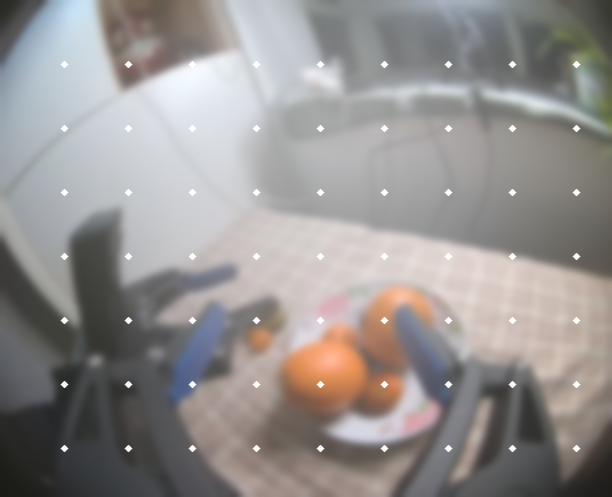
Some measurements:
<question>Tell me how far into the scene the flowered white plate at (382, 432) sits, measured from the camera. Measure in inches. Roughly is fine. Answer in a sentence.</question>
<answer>In this image, the depth of the flowered white plate at (382, 432) is roughly 5 in.</answer>
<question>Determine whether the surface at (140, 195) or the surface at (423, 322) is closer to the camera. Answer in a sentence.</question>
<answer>Looking at the surface at (140, 195) and the surface at (423, 322), what sits nearer the lens is the surface at (423, 322).</answer>
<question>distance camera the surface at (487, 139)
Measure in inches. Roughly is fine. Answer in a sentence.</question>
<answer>By my estimate, the surface at (487, 139) is 11 in from the camera.</answer>
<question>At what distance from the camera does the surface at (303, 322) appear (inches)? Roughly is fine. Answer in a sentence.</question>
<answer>From the lens, the surface at (303, 322) is about 10 in away.</answer>
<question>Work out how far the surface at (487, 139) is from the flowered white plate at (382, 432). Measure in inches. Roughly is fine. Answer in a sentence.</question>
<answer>The surface at (487, 139) and the flowered white plate at (382, 432) are 16 in apart.</answer>
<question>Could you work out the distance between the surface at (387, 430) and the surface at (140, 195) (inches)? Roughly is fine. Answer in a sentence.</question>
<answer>The Euclidean distance from the surface at (387, 430) to the surface at (140, 195) measures 20 in.</answer>
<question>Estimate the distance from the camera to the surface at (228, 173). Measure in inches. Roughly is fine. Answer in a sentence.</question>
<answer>By my estimate, the surface at (228, 173) is 20 in from the camera.</answer>
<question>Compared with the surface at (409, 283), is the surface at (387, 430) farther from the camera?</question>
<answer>no</answer>
